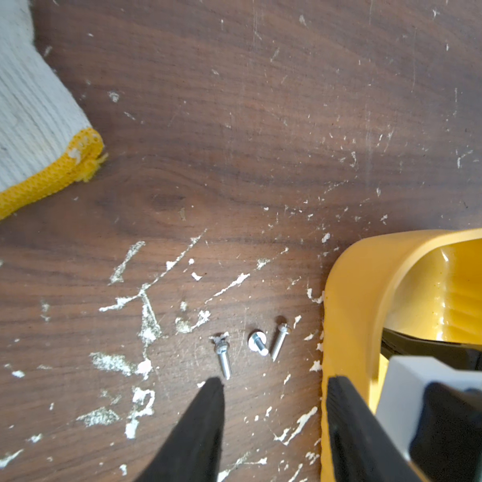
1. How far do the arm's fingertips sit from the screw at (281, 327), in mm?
90 millimetres
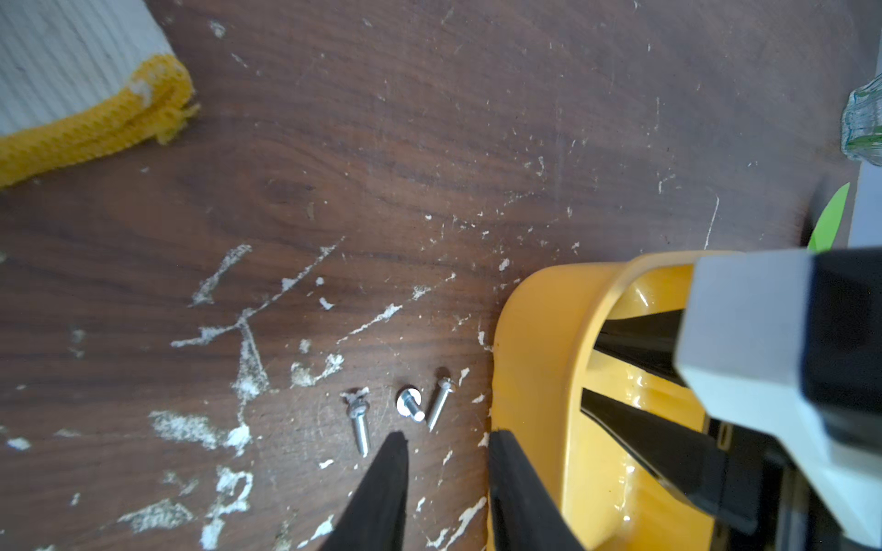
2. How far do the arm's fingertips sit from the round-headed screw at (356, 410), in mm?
54 millimetres
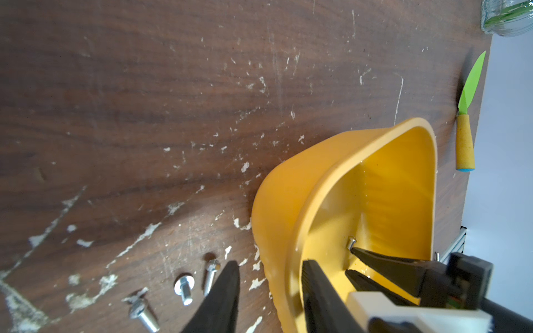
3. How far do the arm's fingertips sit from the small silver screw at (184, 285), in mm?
63 millimetres
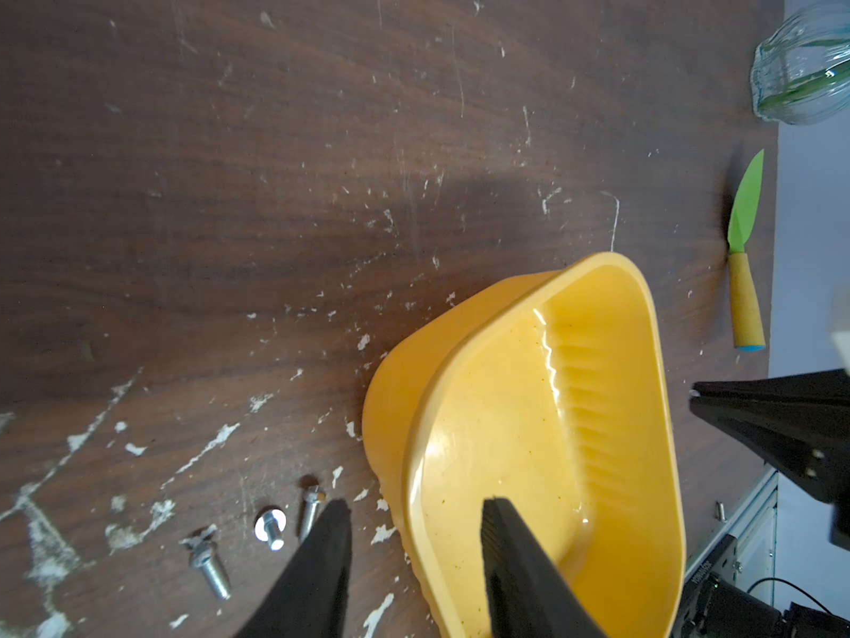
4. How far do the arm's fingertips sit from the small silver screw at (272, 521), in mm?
86 millimetres
